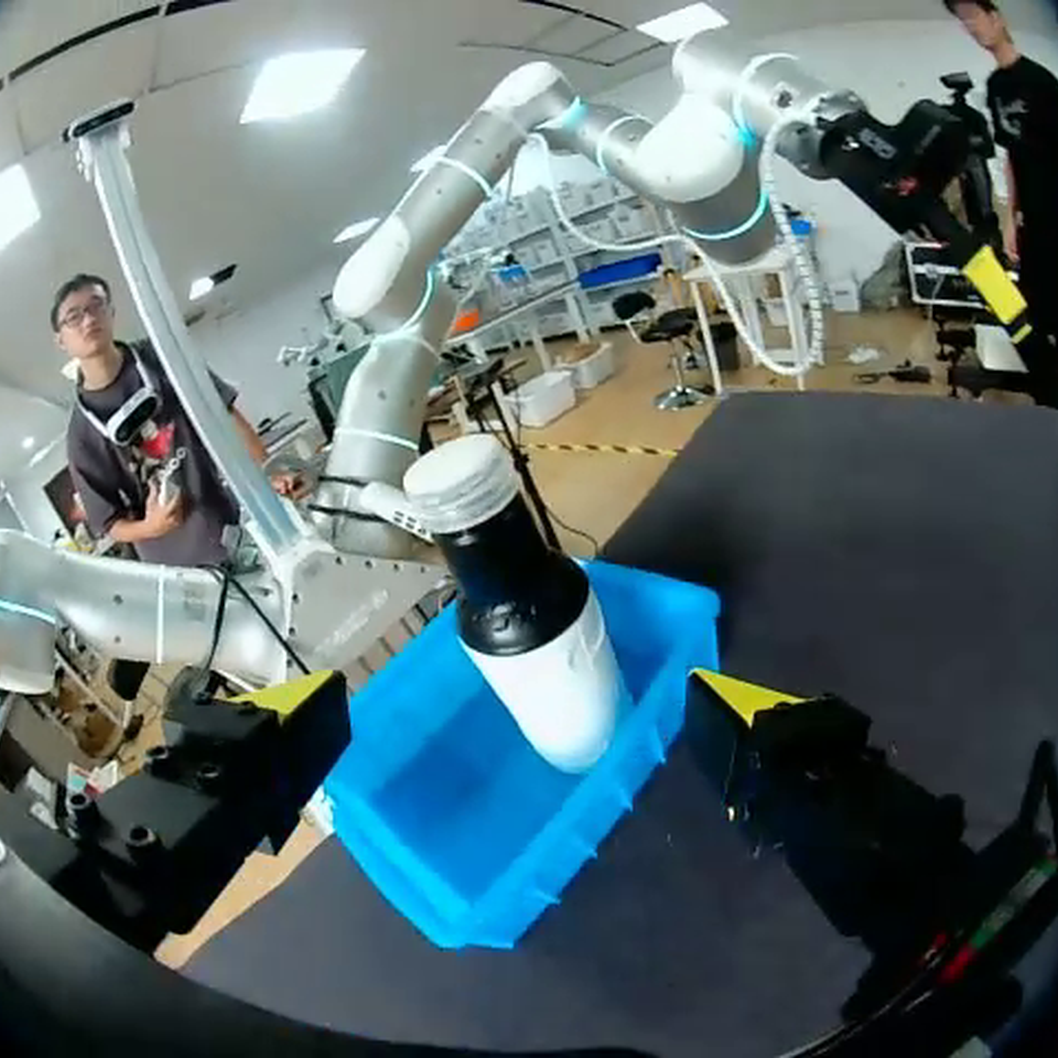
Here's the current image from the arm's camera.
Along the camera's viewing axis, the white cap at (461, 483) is 16.5 centimeters out.
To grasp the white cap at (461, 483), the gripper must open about 3.9 centimeters.
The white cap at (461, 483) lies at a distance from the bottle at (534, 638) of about 7.2 centimeters.
